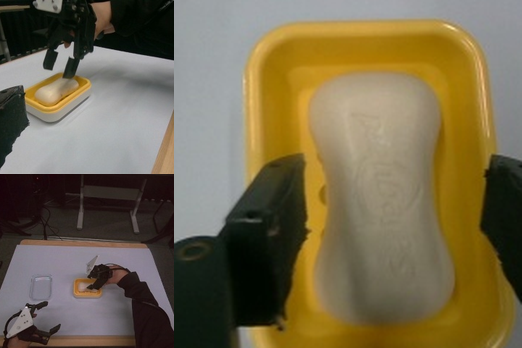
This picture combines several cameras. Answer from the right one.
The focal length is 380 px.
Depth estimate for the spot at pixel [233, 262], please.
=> Somewhere near 7.3 cm.
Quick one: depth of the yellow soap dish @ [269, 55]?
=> 14.1 cm, roughly.
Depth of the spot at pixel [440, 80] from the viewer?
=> The depth is 15.8 cm.
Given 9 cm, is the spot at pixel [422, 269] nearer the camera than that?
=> no
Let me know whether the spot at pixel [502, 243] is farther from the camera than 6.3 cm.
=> yes
